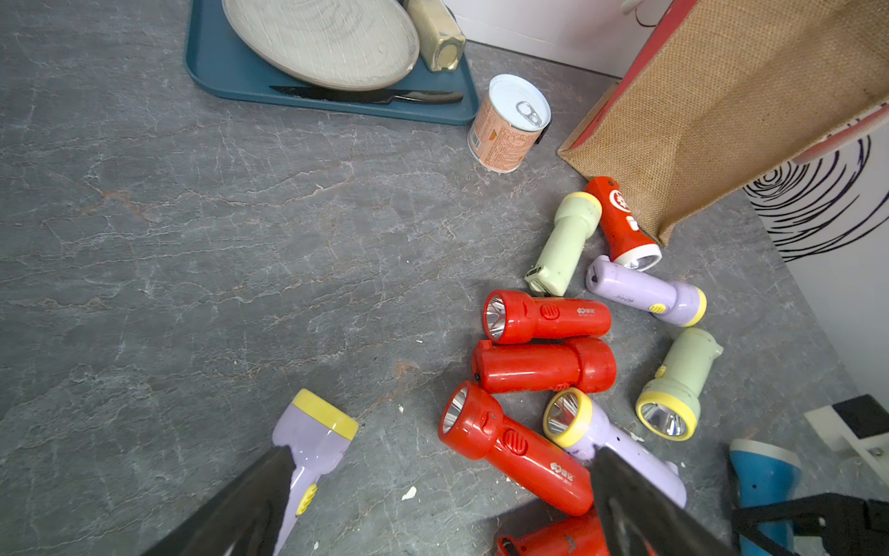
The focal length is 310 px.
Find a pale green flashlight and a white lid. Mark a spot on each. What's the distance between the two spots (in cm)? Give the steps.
Pale green flashlight: pixel (579, 213), depth: about 33.1 cm
White lid: pixel (520, 103), depth: about 33.7 cm
Offset in the image plane: about 12.9 cm
Depth offset = 33.7 - 33.1 = 0.6 cm
Distance = sqrt(offset in the image plane^2 + depth offset^2) = sqrt(12.9^2 + 0.6^2) = 12.9 cm
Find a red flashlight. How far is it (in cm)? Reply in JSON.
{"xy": [520, 317], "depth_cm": 25.7}
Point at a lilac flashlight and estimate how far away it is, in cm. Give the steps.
Location: (674, 302)
Edges: (587, 271), (704, 312)
Apparent span = sqrt((704 - 587)^2 + (312 - 271)^2) = 124 px
Physical span: about 12.7 cm
Depth = focal length * physical span / apparent span = 310 * 12.7 / 124 = 31.8 cm
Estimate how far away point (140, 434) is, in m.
0.194
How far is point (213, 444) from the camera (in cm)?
20.2
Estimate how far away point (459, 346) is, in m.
0.278
